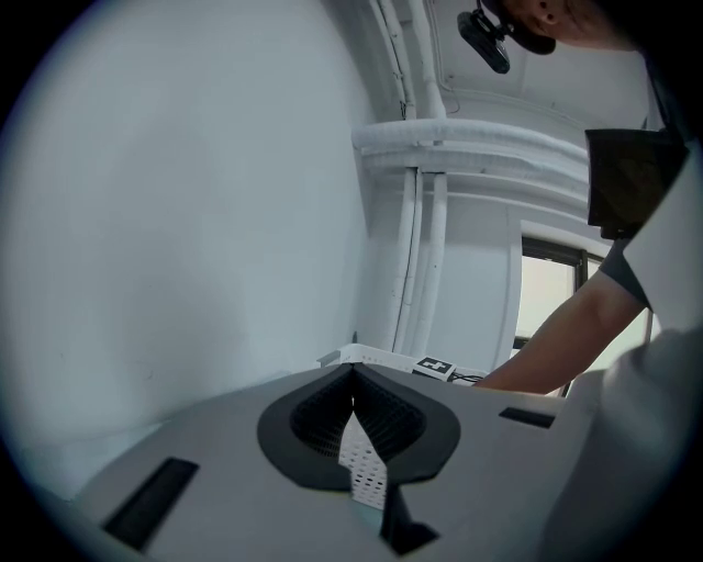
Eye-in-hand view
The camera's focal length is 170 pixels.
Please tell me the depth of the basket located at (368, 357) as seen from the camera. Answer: About 432 mm
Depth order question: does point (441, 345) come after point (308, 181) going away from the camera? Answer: Yes
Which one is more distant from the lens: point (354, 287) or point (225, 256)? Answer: Point (354, 287)
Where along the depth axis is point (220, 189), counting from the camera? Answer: About 312 mm
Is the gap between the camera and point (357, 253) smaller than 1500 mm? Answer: Yes
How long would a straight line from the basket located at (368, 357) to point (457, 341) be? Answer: About 877 mm
